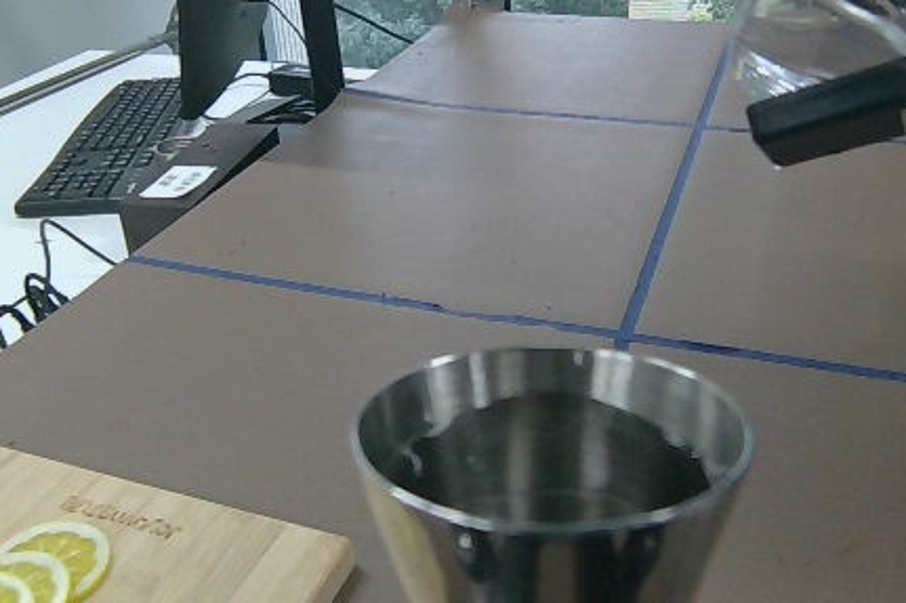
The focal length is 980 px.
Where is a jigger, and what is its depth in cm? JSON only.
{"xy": [547, 486], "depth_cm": 15.4}
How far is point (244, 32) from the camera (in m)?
1.13
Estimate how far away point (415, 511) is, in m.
0.10
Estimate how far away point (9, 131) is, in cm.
134.3
